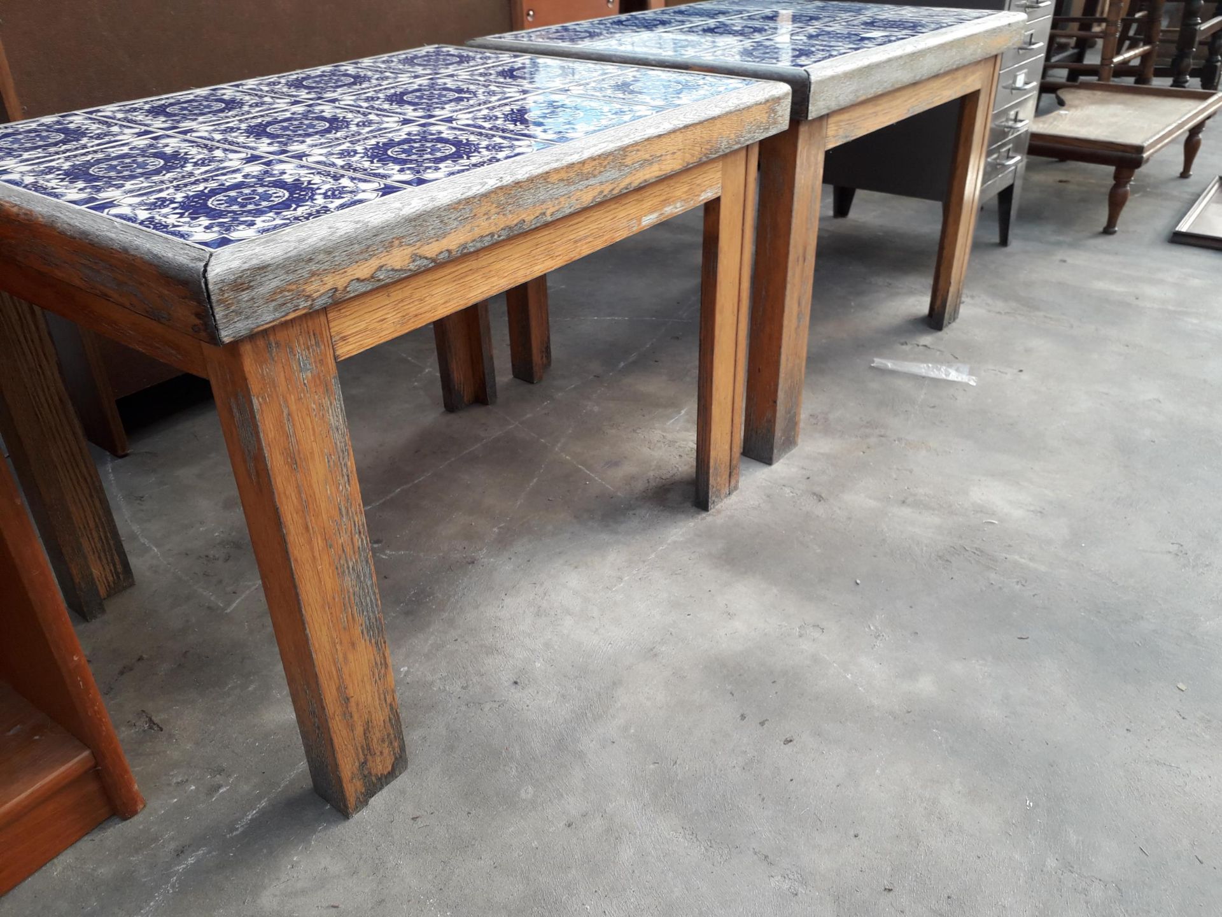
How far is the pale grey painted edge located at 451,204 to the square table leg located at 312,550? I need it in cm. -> Around 39.5 cm.
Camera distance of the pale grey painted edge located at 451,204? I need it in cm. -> Roughly 141.0 cm from the viewpoint.
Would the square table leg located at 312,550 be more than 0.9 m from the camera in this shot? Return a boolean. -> true
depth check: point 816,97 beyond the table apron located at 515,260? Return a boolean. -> true
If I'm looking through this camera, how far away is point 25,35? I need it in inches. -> I'd say 81.5 in.
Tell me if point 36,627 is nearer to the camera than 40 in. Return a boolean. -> false
